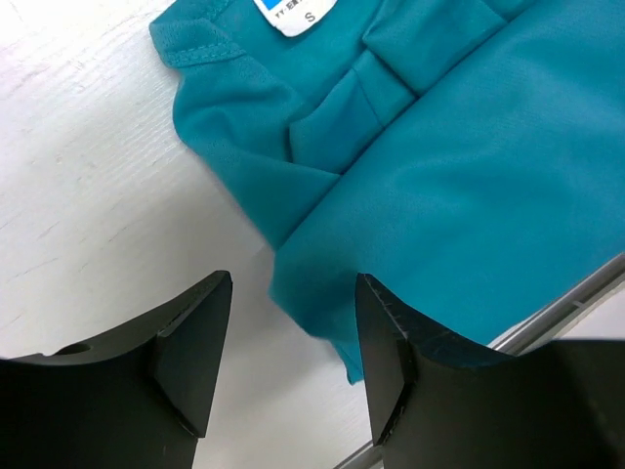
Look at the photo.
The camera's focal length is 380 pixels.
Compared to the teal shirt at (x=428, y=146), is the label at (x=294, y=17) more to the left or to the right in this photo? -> left
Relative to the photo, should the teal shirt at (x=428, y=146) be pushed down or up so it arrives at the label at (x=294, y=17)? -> up
